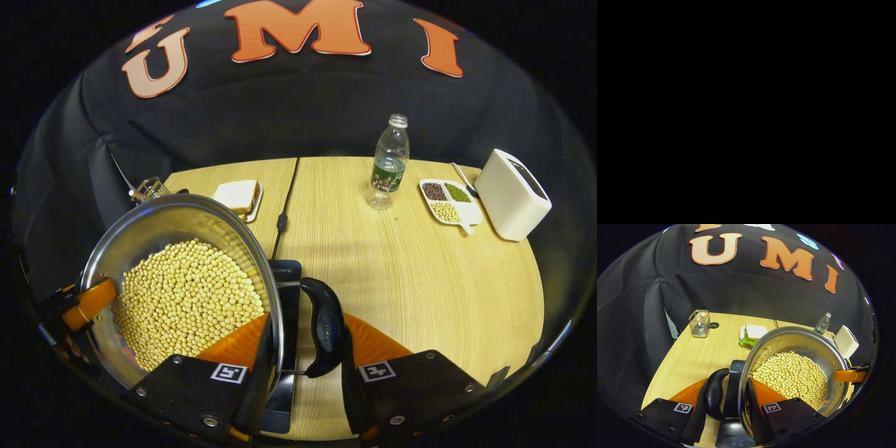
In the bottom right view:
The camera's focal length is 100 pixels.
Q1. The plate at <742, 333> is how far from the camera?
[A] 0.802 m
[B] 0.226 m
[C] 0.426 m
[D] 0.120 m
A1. [C]

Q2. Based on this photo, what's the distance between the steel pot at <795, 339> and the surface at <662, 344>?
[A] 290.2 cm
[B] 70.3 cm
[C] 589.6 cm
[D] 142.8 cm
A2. [B]

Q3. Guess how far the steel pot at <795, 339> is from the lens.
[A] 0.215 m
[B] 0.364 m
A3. [A]

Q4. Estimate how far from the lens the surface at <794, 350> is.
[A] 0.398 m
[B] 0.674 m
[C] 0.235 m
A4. [C]

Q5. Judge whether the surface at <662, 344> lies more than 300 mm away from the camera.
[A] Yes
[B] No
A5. [A]

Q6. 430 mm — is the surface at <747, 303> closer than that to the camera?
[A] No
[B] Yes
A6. [A]

